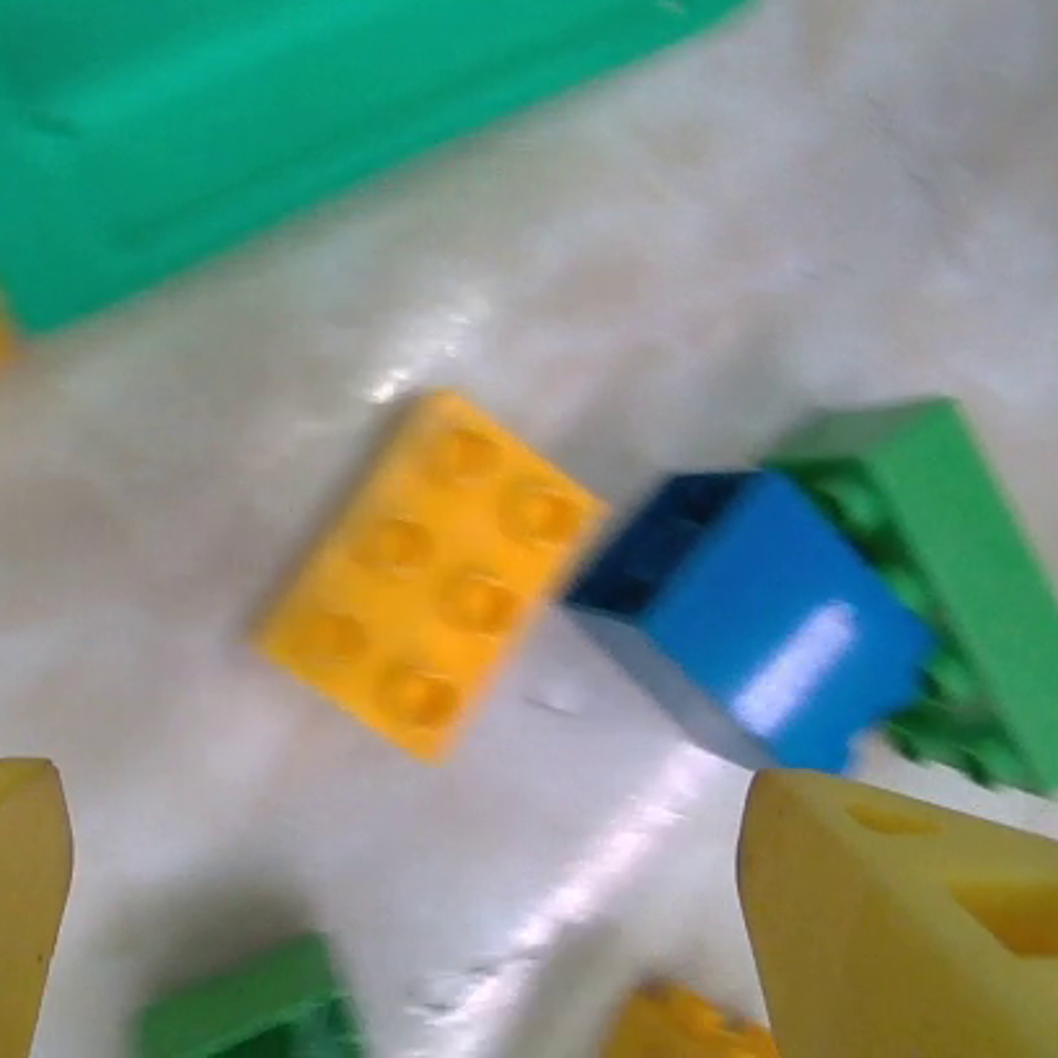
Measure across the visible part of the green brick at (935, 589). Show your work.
Real size: about 6.7 cm
Opposite edges: (845, 415), (1043, 796)
Size in the image = sqrt((1043 - 845)^2 + (796 - 415)^2) = 429 px
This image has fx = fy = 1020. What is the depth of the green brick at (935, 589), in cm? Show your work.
Distance from the camera = focal length * real size / size in the image = 1020 * 6.7 / 429 = 15.9 cm
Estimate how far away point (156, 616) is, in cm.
15.9
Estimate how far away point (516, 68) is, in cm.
14.3
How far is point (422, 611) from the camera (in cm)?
14.9
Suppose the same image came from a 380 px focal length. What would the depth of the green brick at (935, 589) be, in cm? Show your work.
Distance from the camera = focal length * real size / size in the image = 380 * 6.7 / 429 = 5.9 cm
